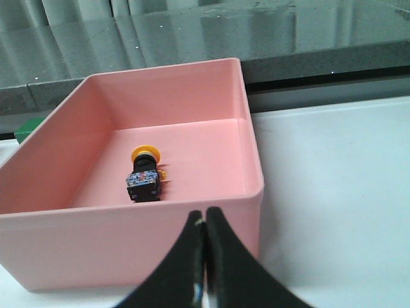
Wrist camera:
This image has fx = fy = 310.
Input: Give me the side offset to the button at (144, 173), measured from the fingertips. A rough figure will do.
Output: 70 mm left
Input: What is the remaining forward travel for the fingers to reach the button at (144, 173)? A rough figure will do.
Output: 229 mm
